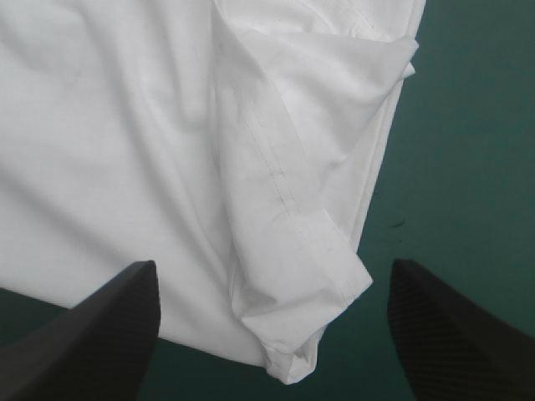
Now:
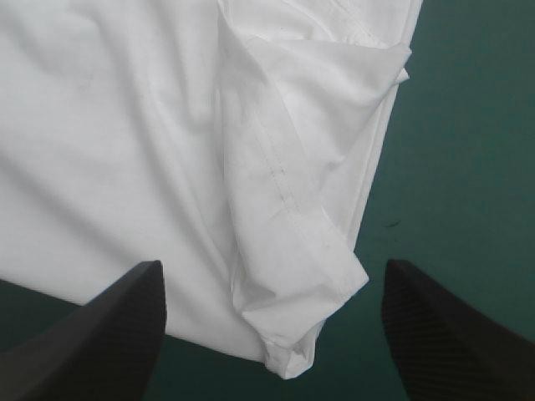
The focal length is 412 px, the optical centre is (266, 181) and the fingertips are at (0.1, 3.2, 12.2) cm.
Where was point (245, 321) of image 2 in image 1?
[245, 328]
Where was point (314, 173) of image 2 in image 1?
[315, 173]
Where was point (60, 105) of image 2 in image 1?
[47, 105]
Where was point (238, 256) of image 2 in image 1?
[237, 261]
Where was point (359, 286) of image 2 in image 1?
[362, 288]
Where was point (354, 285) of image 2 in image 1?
[357, 288]
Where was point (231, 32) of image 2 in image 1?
[225, 26]
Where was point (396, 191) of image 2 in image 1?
[401, 191]
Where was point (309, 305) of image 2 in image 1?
[311, 310]
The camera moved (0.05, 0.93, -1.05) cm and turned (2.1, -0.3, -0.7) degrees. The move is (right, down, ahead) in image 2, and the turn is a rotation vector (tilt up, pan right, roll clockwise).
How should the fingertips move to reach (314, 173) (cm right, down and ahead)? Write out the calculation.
Same point in image 1: (315, 173)
Lens distortion: small
Without the rotation = (315, 173) rotated by (-2.1, 0.3, 0.7) degrees = (317, 189)
Disparity in y = 189 - 173 = 16 px
Pixels from centre = 189 - 181 = 8 px
Depth = (focal length * move down - pixels from centre * move ahead) / disparity = (412 * 0.93 - 8 * (-1.05)) / 16 = (383.16 - (-8.4)) / 16 = 391.56 / 16 = 24.5 cm
Right of the camera = (x - centre x) * depth / focal length = (314 - 266) * 24.5 / 412 = 2.9 cm
Down from the camera = (y - centre y) * depth / focal length = (173 - 181) * 24.5 / 412 = -0.5 cm
From the fingertips = (right, down, depth) - fingertips = (2.9, -0.5, 24.5) - (0.1, 3.2, 12.2) = (2.8, -3.7, 12.3) cm
Is that point where the fingertips would close? no
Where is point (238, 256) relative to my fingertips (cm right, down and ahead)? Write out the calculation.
Same point in image 1: (237, 261)
Lens distortion: small
Without the rotation = (237, 261) rotated by (-2.1, 0.3, 0.7) degrees = (238, 276)
Disparity in y = 276 - 256 = 20 px
Pixels from centre = 276 - 181 = 95 px
Depth = (focal length * move down - pixels from centre * move ahead) / disparity = (412 * 0.93 - 95 * (-1.05)) / 20 = (383.16 - (-99.75)) / 20 = 482.91 / 20 = 24.1 cm
Right of the camera = (x - centre x) * depth / focal length = (238 - 266) * 24.1 / 412 = -1.6 cm
Down from the camera = (y - centre y) * depth / focal length = (256 - 181) * 24.1 / 412 = 4.4 cm
From the fingertips = (right, down, depth) - fingertips = (-1.6, 4.4, 24.1) - (0.1, 3.2, 12.2) = (-1.7, 1.2, 11.9) cm
Is that point where the fingertips would close? no
